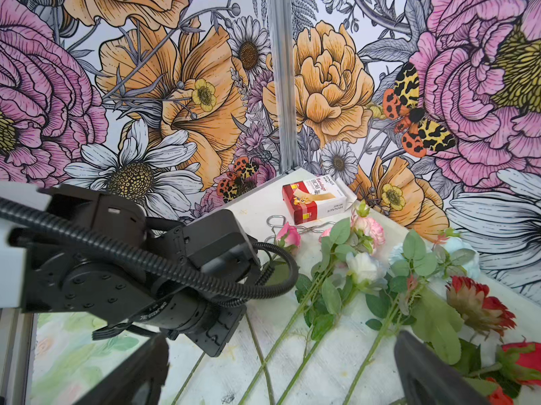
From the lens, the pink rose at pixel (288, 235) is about forty-five centimetres away.
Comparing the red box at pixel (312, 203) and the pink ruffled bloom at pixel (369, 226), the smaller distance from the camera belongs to the pink ruffled bloom.
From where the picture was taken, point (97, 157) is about forty-six centimetres away.
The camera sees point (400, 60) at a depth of thirty-nine centimetres.
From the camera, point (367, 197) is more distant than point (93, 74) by seventeen centimetres.
